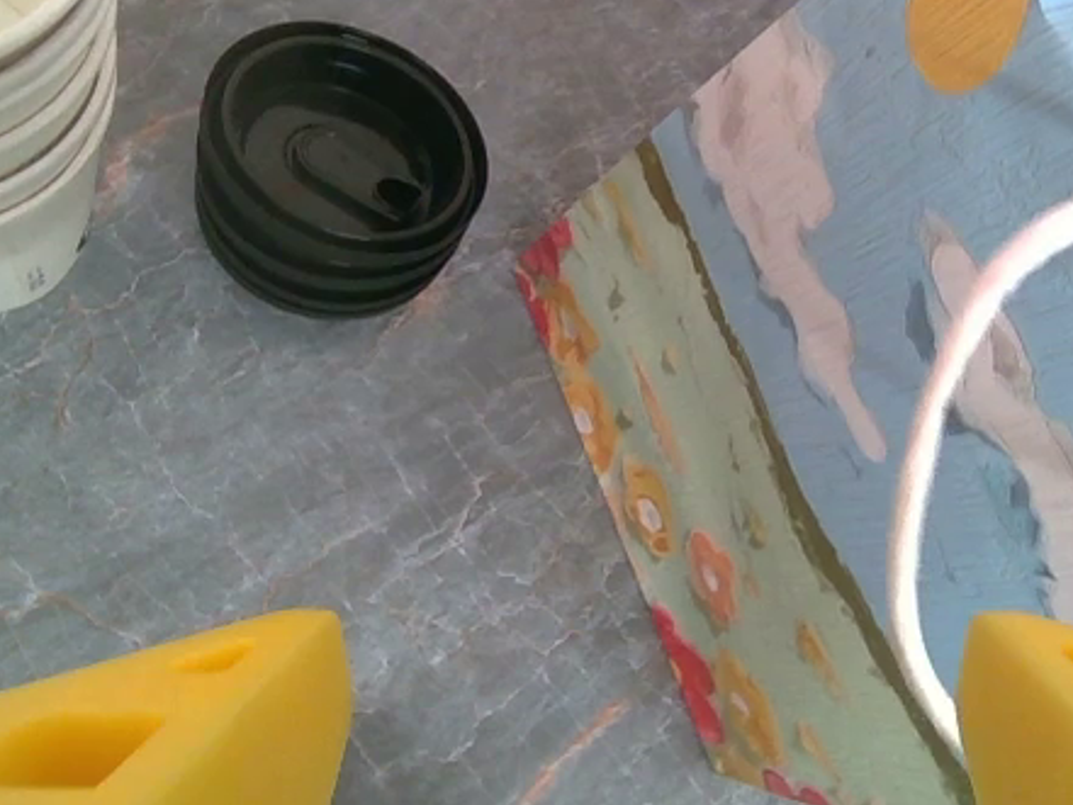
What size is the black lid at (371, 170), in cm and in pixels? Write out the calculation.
Real span ≈ 8.9 cm
Endpoints: (197, 163), (486, 176)
Apparent span = √((486 - 197)² + (176 - 163)²) = 289 px
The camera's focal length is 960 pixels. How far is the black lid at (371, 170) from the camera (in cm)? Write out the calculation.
Distance from the camera = focal length · real span / apparent span = 960 · 8.9 / 289 = 29.6 cm
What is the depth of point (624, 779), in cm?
34.4
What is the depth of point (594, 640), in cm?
35.3
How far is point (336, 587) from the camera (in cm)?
32.0
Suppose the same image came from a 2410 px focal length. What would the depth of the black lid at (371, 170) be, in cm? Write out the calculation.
Distance from the camera = focal length · real span / apparent span = 2410 · 8.9 / 289 = 74.2 cm
